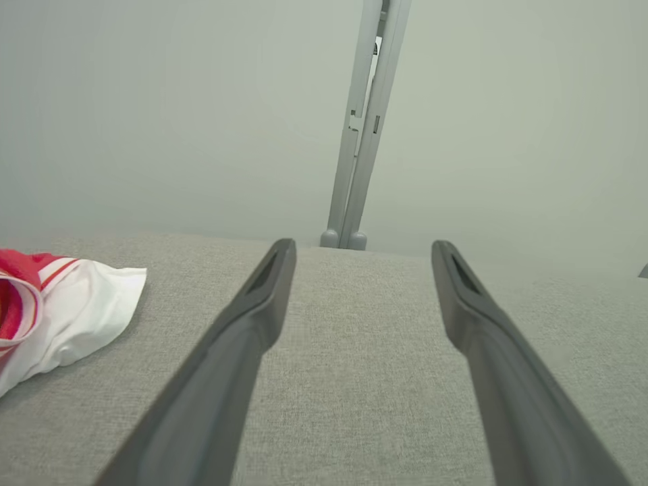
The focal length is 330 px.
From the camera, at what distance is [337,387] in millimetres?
235

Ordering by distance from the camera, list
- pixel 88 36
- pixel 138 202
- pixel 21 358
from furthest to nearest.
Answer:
1. pixel 138 202
2. pixel 88 36
3. pixel 21 358

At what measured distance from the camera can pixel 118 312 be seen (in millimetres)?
246

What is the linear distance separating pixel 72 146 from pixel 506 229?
93.8 cm

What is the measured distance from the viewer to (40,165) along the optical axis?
2.061 ft

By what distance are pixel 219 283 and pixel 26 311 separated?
0.137 meters

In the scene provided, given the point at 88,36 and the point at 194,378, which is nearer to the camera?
the point at 194,378

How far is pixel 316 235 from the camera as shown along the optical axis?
2.469 feet

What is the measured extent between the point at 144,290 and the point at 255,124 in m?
0.418

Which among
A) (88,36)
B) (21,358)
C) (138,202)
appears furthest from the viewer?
(138,202)

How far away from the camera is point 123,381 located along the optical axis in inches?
8.73

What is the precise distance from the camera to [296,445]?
199 millimetres

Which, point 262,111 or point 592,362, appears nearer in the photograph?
point 592,362

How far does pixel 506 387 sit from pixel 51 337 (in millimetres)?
257

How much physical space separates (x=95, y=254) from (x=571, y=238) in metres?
1.016

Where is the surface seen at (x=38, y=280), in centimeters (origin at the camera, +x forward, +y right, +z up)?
(23.8, -19.6, -2.6)

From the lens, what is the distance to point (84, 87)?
0.571 metres

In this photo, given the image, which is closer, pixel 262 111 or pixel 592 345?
pixel 592 345

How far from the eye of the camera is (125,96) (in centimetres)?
58.4

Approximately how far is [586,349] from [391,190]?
1.573 ft

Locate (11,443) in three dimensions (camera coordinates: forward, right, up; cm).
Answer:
(18.2, -16.6, -10.7)

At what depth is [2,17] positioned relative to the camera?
511 mm

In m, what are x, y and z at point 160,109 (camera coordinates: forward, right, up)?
(0.599, -0.287, 0.237)
